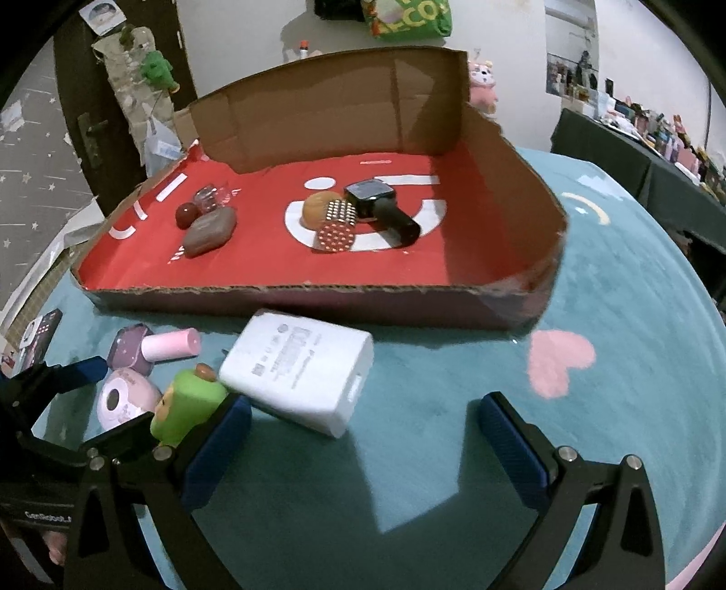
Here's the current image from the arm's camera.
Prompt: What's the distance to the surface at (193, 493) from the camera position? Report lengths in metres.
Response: 0.056 metres.

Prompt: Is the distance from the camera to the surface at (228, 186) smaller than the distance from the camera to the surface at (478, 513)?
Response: No.

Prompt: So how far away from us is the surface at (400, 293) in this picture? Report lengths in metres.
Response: 0.102 metres.

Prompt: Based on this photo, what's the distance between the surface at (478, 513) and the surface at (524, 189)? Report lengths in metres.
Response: 0.143 metres.

